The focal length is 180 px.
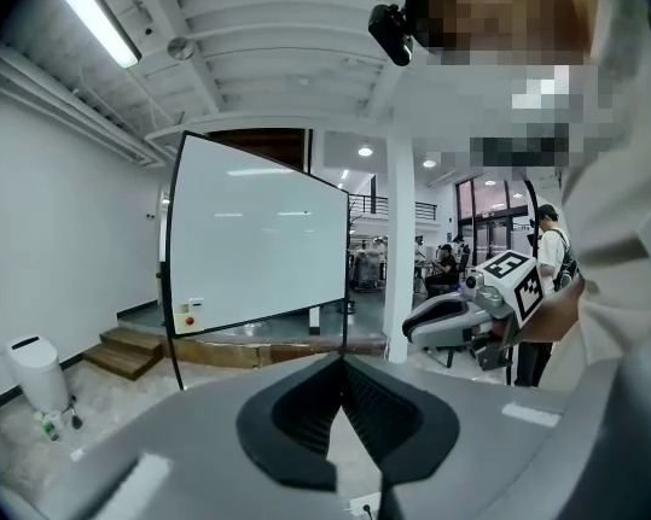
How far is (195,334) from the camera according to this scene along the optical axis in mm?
639

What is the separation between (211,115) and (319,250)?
77.07 inches

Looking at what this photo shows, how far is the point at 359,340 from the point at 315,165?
202.9cm

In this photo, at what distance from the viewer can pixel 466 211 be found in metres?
5.956

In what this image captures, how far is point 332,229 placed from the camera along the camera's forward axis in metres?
1.356

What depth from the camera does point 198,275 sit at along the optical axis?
72.0cm

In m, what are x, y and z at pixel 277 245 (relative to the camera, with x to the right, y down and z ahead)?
(-0.273, -0.082, 1.019)

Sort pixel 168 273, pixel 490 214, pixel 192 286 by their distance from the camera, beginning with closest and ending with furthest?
pixel 168 273 < pixel 192 286 < pixel 490 214

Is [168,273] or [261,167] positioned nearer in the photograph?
[168,273]

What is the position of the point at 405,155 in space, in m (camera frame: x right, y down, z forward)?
(0.863, -1.173, 1.754)

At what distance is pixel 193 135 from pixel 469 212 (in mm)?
8182

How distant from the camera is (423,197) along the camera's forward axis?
6.308 m

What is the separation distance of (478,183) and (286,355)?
8226 mm

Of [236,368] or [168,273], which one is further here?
[236,368]

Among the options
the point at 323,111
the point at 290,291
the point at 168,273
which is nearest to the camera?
the point at 168,273

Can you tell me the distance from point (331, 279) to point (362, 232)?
4751 mm

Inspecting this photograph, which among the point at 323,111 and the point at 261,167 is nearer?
the point at 261,167

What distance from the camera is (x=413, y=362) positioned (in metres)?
1.749

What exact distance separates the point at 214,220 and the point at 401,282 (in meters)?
1.679

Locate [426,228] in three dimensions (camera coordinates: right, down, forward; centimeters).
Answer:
(391.0, -124.6, 641.5)

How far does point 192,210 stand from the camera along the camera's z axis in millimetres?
689

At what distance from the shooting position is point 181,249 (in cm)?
66.5

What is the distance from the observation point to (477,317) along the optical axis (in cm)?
17.5
